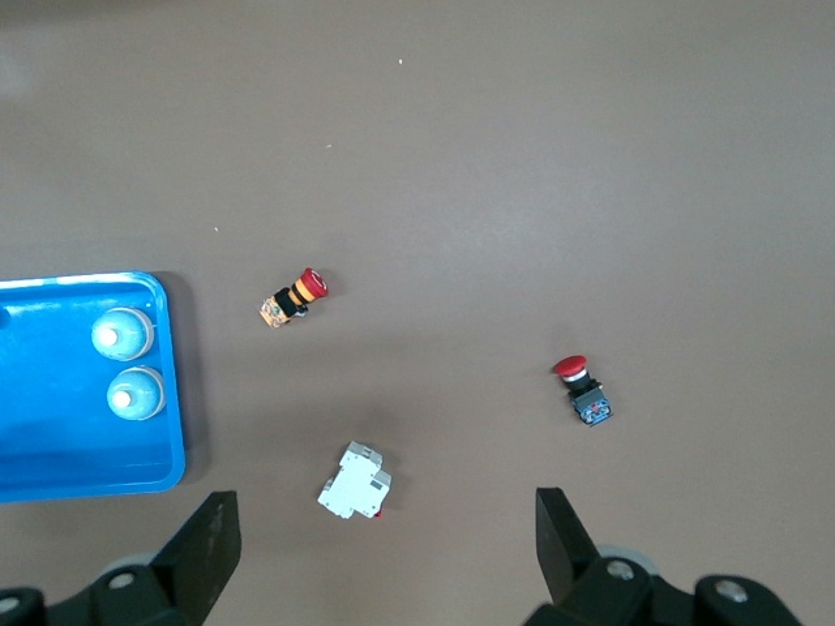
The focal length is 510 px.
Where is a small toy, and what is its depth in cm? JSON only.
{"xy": [590, 403], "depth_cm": 58.5}
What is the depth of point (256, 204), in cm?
59.9
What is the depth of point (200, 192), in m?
0.599
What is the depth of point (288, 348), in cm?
61.3
